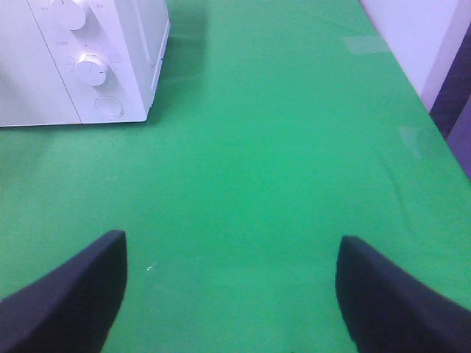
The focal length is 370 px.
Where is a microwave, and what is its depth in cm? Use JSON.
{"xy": [81, 60], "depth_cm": 43.2}
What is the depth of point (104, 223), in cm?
43.1
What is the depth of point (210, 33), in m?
0.699
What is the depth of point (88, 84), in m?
0.451
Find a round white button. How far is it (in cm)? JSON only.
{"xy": [69, 12], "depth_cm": 38.8}
